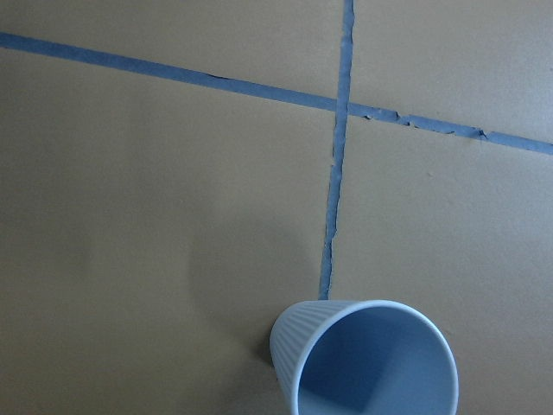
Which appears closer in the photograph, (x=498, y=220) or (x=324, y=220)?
(x=324, y=220)

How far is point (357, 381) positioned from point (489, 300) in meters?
0.144

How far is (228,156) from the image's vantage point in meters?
0.287

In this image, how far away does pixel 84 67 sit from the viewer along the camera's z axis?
0.269 metres

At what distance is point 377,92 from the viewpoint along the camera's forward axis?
31.9 cm

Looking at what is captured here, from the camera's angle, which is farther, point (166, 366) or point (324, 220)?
point (324, 220)

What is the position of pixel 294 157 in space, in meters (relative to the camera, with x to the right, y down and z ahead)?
(0.013, -0.039, 0.298)

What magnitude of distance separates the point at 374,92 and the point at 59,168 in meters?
0.235

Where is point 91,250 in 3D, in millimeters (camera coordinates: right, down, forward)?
(-120, 26, 260)

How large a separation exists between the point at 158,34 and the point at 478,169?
0.272 meters

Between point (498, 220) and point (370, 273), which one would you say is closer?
point (370, 273)

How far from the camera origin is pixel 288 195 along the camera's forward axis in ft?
0.967

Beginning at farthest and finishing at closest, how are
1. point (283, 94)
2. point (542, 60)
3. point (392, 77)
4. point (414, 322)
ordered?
point (542, 60) > point (392, 77) > point (283, 94) > point (414, 322)

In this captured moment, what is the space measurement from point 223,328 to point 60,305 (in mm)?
104

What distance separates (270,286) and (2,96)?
0.215 m

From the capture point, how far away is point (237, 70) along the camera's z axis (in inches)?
11.56

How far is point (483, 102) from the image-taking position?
0.343 m

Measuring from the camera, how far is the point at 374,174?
1.026 ft

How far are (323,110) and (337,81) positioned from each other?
26mm

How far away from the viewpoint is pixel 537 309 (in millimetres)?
338

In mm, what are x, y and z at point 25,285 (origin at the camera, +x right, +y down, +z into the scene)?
(-157, 47, 250)

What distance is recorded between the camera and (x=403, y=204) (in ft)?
1.039

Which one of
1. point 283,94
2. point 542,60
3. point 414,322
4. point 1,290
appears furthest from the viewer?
point 542,60
